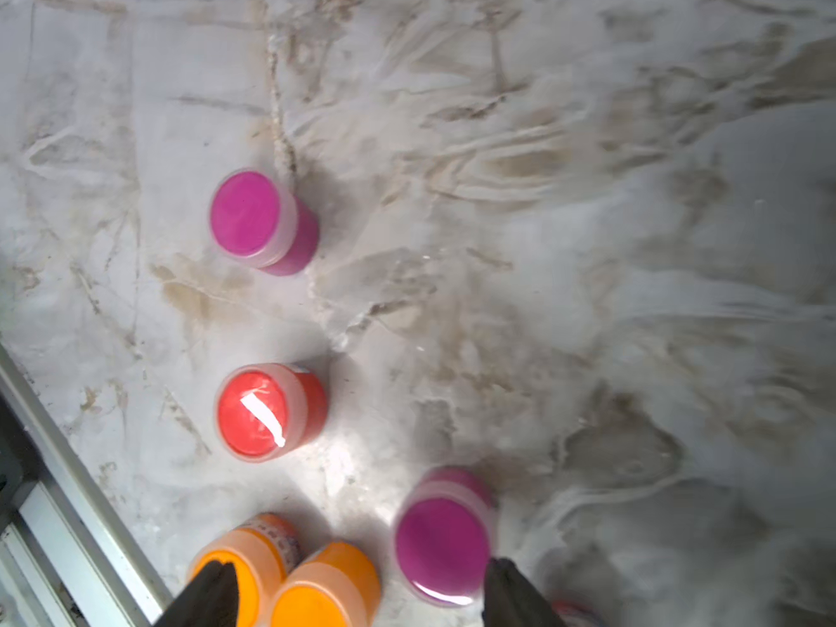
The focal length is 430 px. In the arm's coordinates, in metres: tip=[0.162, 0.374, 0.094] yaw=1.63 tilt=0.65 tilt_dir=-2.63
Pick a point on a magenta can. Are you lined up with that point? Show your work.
Magenta can: pixel (443, 554)
Spot straight below the gripper: (404, 525)
Error right in the picture ≈ 0.012 m
Error up in the picture ≈ -0.007 m
Picture right, in the arm's axes = (cos(yaw), sin(yaw)) = (cos(1.63), sin(1.63)) = (-0.059, 0.998)
Picture up, in the arm's axes = (-sin(yaw), cos(yaw)) = (-0.998, -0.059)
Move = error right × picture right + error up × picture up = 0.012 × (-0.059, 0.998) + (-0.007) × (-0.998, -0.059) = (0.006, 0.012) m
New position = tip + move = (0.162, 0.374) + (0.006, 0.012) = (0.168, 0.386) m
Distance to move = √(0.006² + 0.012²) = 0.013 m
Lined up (within 0.02 m)? 0.013 < 0.02, so yes
